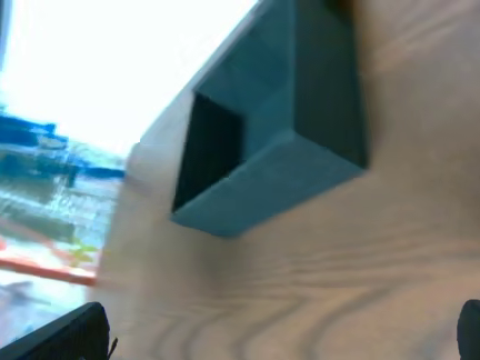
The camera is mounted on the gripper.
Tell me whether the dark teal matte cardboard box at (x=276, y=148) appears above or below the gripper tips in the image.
Above.
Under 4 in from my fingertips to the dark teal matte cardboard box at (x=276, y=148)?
No.
